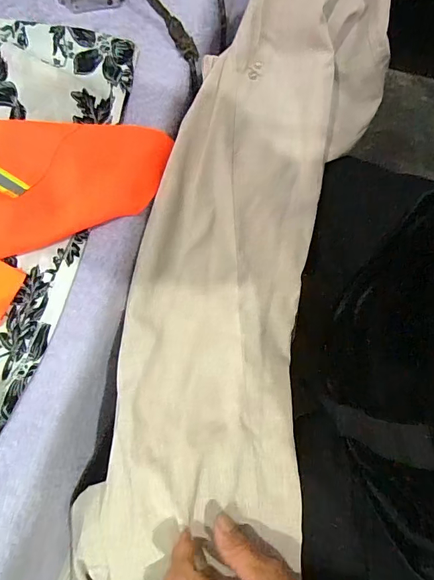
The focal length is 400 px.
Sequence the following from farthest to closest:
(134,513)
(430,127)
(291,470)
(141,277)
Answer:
(430,127), (141,277), (291,470), (134,513)

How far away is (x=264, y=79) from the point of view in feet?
1.360

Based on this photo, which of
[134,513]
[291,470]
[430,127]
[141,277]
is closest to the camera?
[134,513]

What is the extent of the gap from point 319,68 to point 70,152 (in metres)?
0.261

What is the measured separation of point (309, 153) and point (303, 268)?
0.119 m

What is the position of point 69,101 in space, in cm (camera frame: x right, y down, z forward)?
(-15.4, -19.9, 42.8)

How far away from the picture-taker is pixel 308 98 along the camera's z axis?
40.1 centimetres

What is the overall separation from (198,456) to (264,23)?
42.7cm

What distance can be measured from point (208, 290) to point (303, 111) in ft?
0.687

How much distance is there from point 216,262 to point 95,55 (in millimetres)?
261

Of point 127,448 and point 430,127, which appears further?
point 430,127

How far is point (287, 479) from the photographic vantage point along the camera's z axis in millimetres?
370

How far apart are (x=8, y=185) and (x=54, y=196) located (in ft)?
0.144

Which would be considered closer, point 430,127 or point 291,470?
point 291,470

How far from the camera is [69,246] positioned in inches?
15.67

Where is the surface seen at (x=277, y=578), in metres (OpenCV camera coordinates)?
(0.045, 0.210, 0.291)

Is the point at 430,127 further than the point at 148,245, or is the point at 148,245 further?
the point at 430,127

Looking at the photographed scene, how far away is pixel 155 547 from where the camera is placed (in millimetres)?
333

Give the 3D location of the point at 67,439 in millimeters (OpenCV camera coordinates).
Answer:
(-142, 143, 393)

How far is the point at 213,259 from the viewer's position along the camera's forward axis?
0.432 m

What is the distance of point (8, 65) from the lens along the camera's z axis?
1.403 ft

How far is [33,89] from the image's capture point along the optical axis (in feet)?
1.407

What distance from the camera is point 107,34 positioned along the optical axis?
44.3 cm
